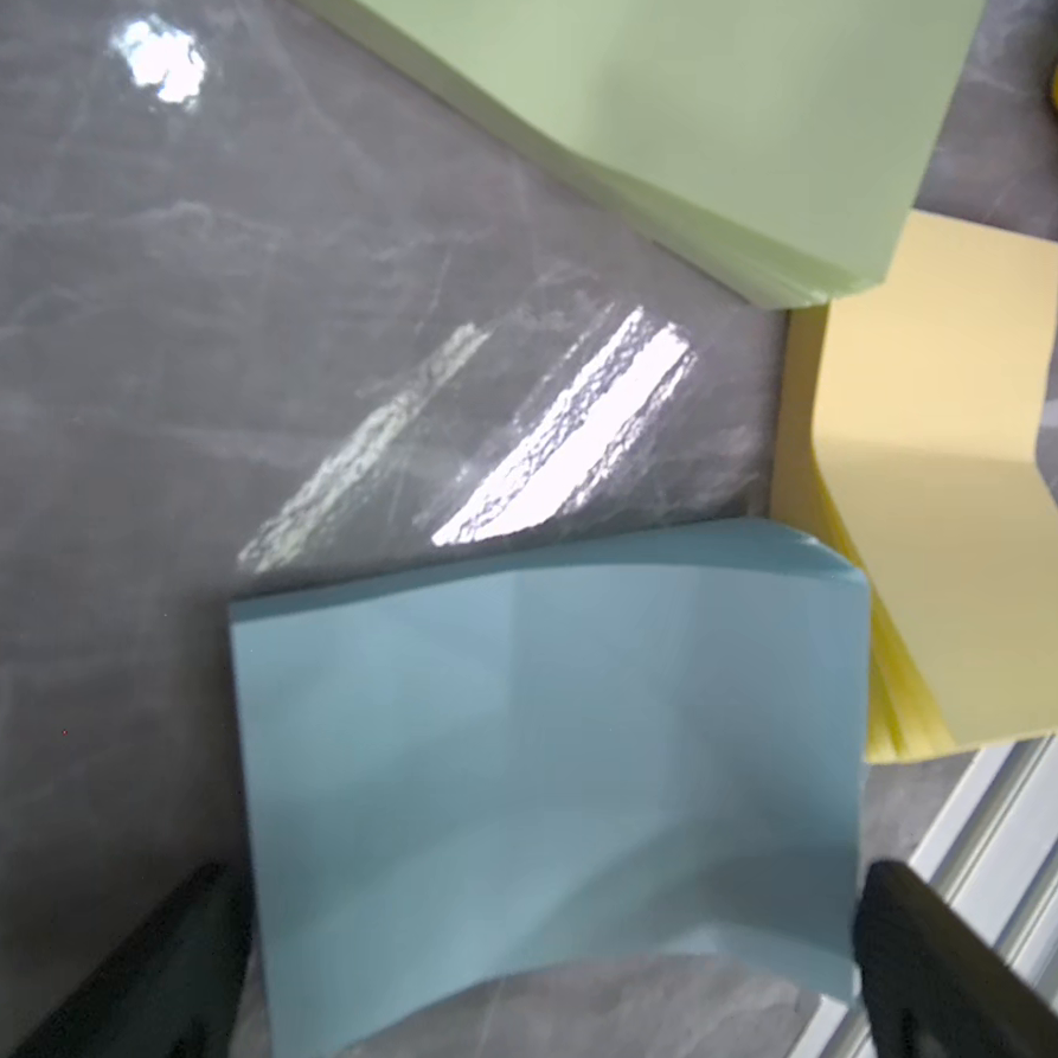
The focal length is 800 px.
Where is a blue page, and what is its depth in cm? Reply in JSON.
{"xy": [553, 746], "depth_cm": 9.9}
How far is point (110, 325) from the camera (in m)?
0.084
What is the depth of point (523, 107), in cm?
9.1
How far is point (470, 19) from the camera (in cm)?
8.7
